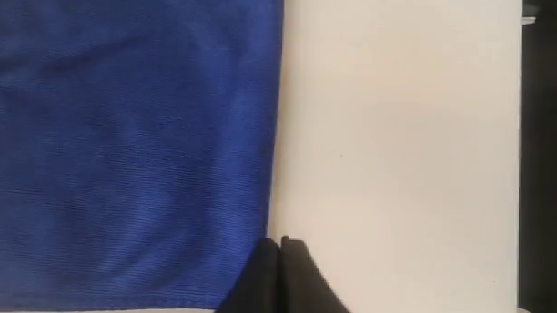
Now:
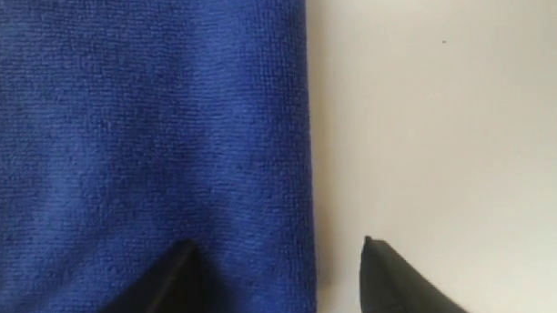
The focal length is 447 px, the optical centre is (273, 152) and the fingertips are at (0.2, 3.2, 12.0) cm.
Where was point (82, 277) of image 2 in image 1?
[147, 259]
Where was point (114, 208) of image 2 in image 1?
[168, 225]
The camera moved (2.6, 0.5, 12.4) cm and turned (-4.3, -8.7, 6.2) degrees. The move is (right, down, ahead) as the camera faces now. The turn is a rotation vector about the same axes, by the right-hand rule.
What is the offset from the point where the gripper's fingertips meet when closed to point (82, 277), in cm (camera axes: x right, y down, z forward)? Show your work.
Same point in image 1: (147, 259)
Lens distortion: small
With the camera's turn undone = (147, 259) rotated by (4.3, 8.7, -6.2) degrees = (229, 230)
Disparity in x = 229 − 82 = 147 px
Pixels from centre = 229 − 273 = -44 px
Depth = (focal length × move right − pixels from centre × move ahead) / disparity = (447 × 2.6 − (-44) × 12.4) / 147 = (1162.2 − (-545.6)) / 147 = 1707.8 / 147 = 11.6 cm
Right of the camera = (x − centre x) × depth / focal length = (82 − 273) × 11.6 / 447 = -5.0 cm
Down from the camera = (y − centre y) × depth / focal length = (277 − 152) × 11.6 / 447 = 3.2 cm
Offset = (right, down, depth) − fingertips = (-5.0, 3.2, 11.6) − (0.2, 3.2, 12.0) = (-5.2, 0.0, -0.4) cm
Between the fingers? no
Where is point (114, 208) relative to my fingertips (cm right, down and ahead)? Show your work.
Same point in image 1: (168, 225)
Lens distortion: small
With the camera's turn undone = (168, 225) rotated by (4.3, 8.7, -6.2) degrees = (245, 197)
Disparity in x = 245 − 114 = 131 px
Pixels from centre = 245 − 273 = -28 px
Depth = (focal length × move right − pixels from centre × move ahead) / disparity = (447 × 2.6 − (-28) × 12.4) / 131 = (1162.2 − (-347.2)) / 131 = 1509.4 / 131 = 11.5 cm
Right of the camera = (x − centre x) × depth / focal length = (114 − 273) × 11.5 / 447 = -4.1 cm
Down from the camera = (y − centre y) × depth / focal length = (208 − 152) × 11.5 / 447 = 1.4 cm
Offset = (right, down, depth) − fingertips = (-4.1, 1.4, 11.5) − (0.2, 3.2, 12.0) = (-4.3, -1.8, -0.5) cm
Between the fingers? maybe
